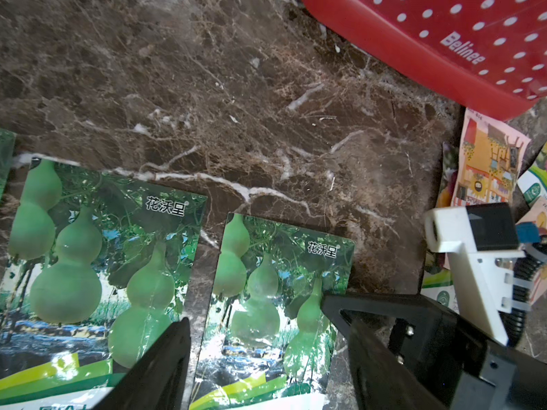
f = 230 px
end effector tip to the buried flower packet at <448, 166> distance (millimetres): 263
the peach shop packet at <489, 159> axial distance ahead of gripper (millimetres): 191
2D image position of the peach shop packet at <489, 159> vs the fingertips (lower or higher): higher
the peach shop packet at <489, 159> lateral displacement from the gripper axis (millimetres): 253 right
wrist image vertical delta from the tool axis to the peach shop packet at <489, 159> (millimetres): 13 up
